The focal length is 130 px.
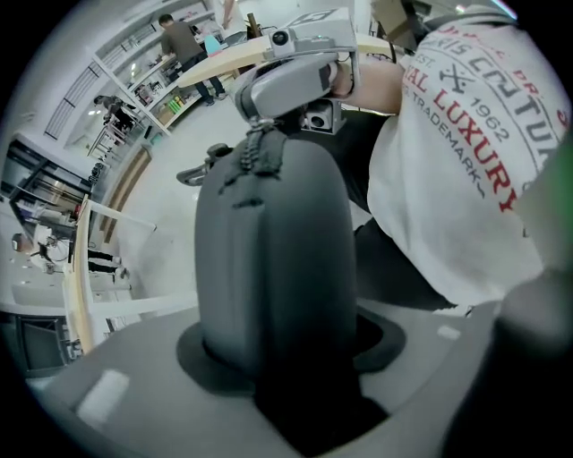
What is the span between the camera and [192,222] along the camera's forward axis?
75.3cm

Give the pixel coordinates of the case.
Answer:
(274, 260)

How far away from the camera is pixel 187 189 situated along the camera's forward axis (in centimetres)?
77.3
